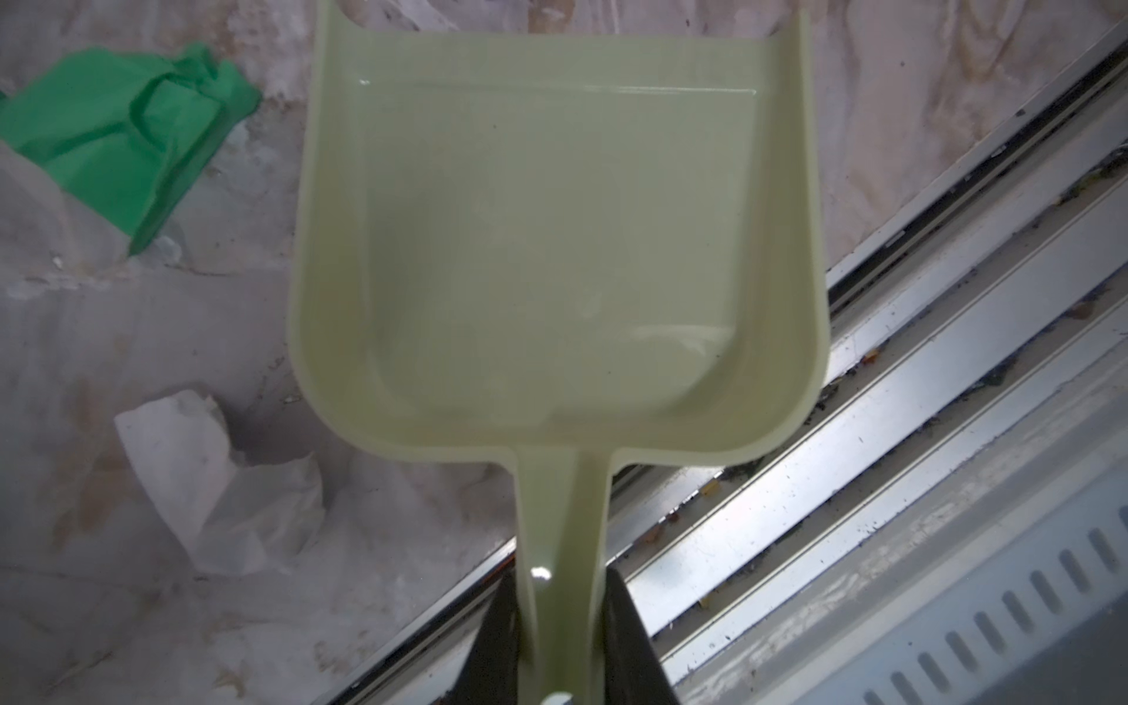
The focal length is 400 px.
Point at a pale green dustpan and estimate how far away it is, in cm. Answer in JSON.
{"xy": [558, 297], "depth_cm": 11.2}
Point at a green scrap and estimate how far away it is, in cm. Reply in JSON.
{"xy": [123, 123], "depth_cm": 10.4}
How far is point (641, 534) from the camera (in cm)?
13.3
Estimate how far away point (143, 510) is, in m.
0.13
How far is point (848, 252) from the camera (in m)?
0.12
